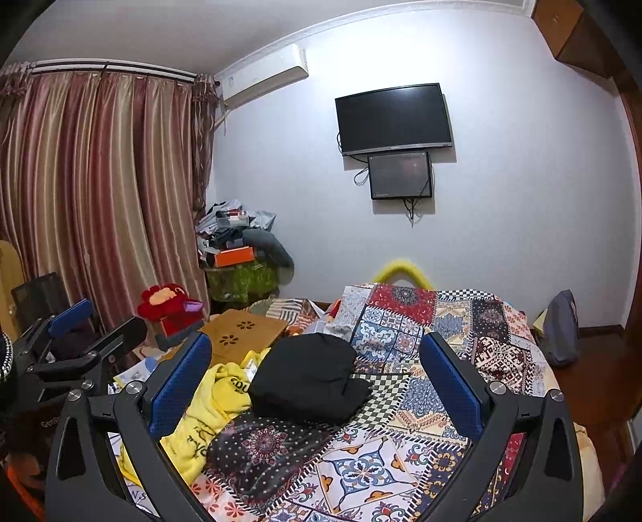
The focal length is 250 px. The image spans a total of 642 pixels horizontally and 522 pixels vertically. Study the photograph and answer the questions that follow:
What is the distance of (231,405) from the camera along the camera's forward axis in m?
0.479

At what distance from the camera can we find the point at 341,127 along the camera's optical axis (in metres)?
1.446

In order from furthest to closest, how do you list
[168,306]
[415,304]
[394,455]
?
1. [168,306]
2. [415,304]
3. [394,455]

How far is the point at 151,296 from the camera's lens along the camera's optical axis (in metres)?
1.067

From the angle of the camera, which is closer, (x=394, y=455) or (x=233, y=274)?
(x=394, y=455)

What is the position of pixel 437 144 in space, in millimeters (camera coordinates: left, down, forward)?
(-734, -725, 1200)

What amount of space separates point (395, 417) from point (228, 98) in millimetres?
2439

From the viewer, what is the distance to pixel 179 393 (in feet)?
0.256

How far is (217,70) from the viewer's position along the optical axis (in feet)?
5.652

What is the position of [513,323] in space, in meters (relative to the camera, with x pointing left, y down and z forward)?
(-0.674, 0.195, 0.613)

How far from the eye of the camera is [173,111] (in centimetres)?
161.2

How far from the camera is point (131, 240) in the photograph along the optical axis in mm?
1373

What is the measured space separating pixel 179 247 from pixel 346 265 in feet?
4.261

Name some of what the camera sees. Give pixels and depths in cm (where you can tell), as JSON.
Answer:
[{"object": "curtains", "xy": [100, 193]}, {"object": "crumpled yellow garment", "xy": [201, 418], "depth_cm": 44.2}, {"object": "patchwork bedspread", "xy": [451, 327], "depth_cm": 69.6}, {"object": "TV", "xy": [395, 119], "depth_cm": 126.8}, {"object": "red plush toy", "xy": [171, 305], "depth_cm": 107.5}, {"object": "cluttered stand", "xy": [237, 257], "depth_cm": 162.6}]

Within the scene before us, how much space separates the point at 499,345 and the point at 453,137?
4.107ft

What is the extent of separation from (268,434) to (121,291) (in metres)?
1.511

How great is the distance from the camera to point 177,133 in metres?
1.675

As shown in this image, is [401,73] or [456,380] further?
[401,73]
